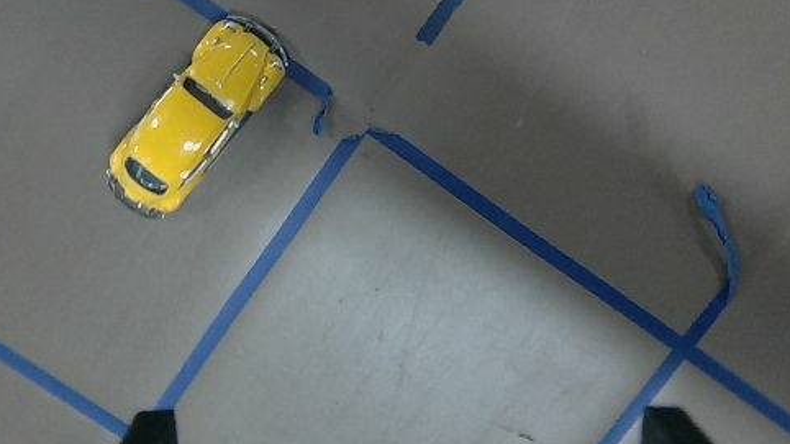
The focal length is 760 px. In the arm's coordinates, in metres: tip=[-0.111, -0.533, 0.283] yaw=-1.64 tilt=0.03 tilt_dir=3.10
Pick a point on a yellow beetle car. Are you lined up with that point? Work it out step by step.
Yellow beetle car: pixel (161, 159)
Going straight down, the gripper lands at: (374, 174)
Gap right in the image ≈ -0.114 m
Gap up in the image ≈ 0.017 m
Image right, in the arm's axes = (cos(yaw), sin(yaw)) = (cos(-1.64), sin(-1.64)) = (-0.069, -0.998)
Image up, in the arm's axes = (-sin(yaw), cos(yaw)) = (0.998, -0.069)
Move = gap right × image right + gap up × image up = -0.114 × (-0.069, -0.998) + 0.017 × (0.998, -0.069) = (0.025, 0.113) m
Target = tip + move = (-0.111, -0.533) + (0.025, 0.113) = (-0.086, -0.420) m
Distance to move = √(0.025² + 0.113²) = 0.116 m
Lined up (within 0.02 m)? 0.116 ≥ 0.02, so no
